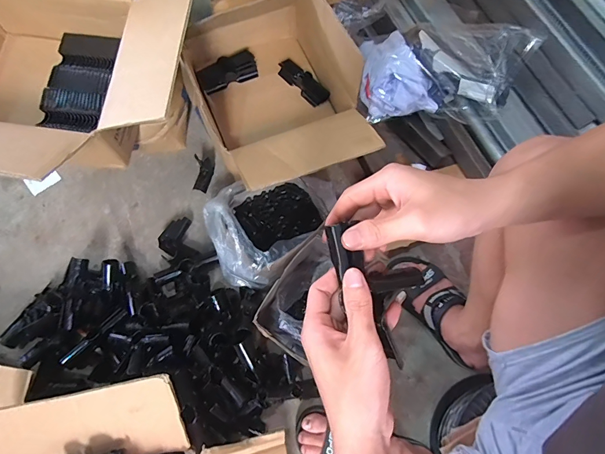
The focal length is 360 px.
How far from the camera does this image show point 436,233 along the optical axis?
0.940 feet

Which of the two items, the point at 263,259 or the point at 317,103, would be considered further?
the point at 317,103

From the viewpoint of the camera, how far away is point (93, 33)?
2.347 feet

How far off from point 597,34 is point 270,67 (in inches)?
31.08

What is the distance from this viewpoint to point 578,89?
849mm

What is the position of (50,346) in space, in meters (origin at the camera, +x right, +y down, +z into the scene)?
(-0.478, 0.226, 0.685)

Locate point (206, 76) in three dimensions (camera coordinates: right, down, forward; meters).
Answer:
(-0.221, -0.348, 0.837)

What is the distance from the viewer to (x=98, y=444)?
511mm

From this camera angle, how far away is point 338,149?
65.3 centimetres

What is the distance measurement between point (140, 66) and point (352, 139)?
1.220 ft

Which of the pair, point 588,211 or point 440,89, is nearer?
point 588,211

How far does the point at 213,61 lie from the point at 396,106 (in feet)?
1.420

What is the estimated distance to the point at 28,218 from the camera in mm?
785

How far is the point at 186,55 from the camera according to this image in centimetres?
80.7

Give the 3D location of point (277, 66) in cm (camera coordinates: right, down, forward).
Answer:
(-6.1, -38.1, 86.1)

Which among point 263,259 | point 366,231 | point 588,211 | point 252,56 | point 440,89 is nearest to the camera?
point 366,231

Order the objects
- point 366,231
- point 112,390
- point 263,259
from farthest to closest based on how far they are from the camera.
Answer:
point 263,259
point 112,390
point 366,231

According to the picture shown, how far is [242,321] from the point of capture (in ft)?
2.155

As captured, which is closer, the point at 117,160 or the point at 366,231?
the point at 366,231

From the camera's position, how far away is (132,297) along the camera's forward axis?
672 millimetres

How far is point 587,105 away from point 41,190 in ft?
4.083

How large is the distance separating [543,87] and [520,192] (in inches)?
29.32

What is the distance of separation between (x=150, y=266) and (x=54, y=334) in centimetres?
21.1
